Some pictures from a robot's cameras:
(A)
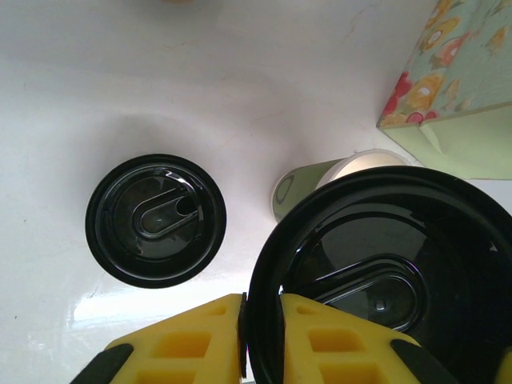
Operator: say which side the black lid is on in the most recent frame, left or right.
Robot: Left
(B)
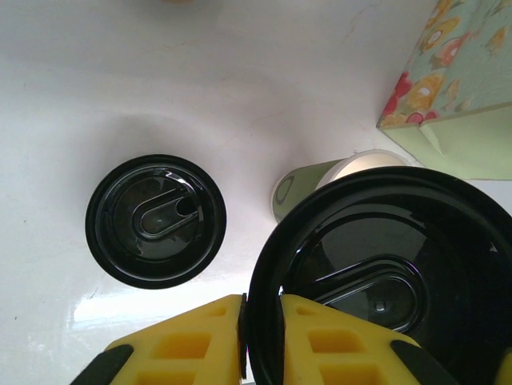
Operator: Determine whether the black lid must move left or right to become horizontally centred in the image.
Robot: Right
